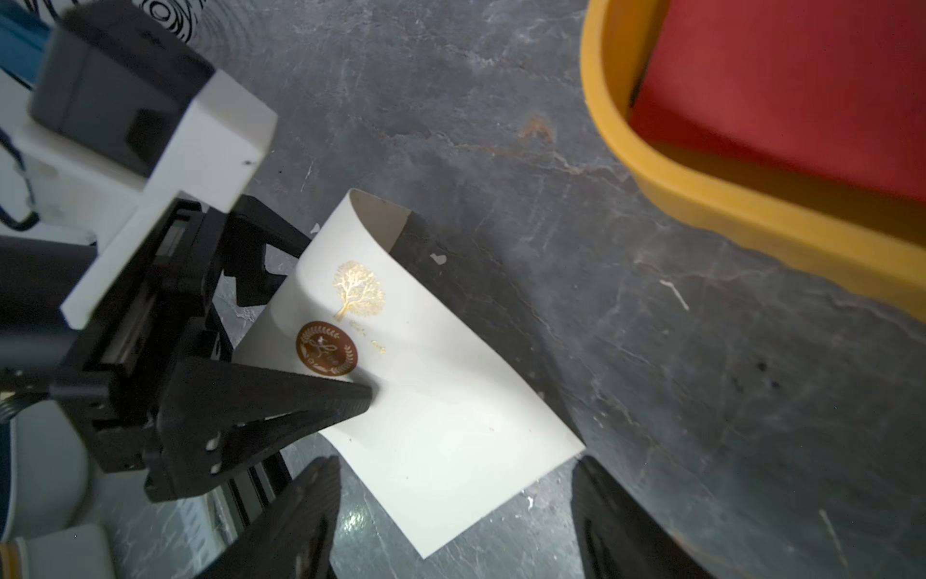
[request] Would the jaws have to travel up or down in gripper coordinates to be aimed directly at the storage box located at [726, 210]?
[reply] Up.
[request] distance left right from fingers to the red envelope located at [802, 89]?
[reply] 10.4 cm to the right.
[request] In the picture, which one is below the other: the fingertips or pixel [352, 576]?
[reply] Pixel [352, 576].
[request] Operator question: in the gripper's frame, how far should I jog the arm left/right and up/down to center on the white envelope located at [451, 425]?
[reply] 0.2 cm to the left / 3.6 cm down.
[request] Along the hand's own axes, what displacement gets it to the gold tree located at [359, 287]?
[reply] 4.4 cm to the left / 2.3 cm up / 6.8 cm forward.
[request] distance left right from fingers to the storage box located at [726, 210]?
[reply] 6.3 cm to the right.
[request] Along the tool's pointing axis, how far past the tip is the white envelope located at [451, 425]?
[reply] 4.9 cm.
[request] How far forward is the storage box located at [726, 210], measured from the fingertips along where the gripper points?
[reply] 1.3 cm.
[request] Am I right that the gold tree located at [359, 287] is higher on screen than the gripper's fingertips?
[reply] Yes.
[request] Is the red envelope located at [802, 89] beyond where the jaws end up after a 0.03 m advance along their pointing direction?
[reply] Yes.
